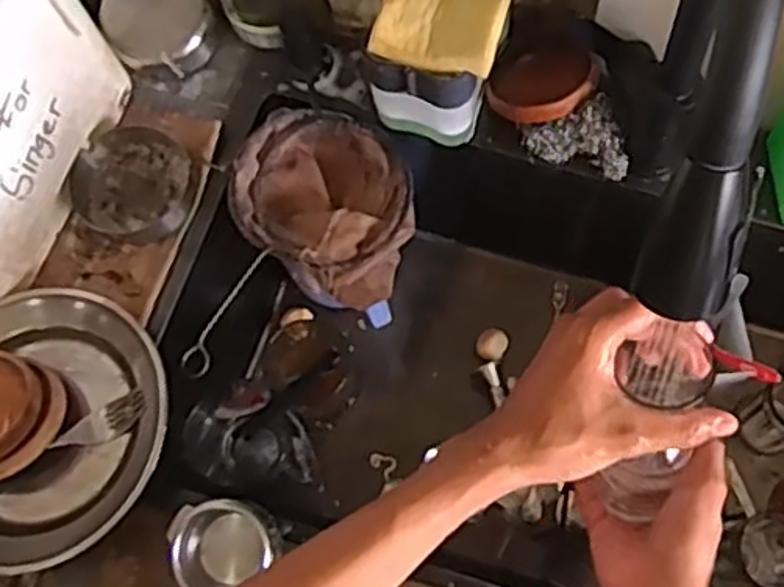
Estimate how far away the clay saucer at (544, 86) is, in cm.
75.2
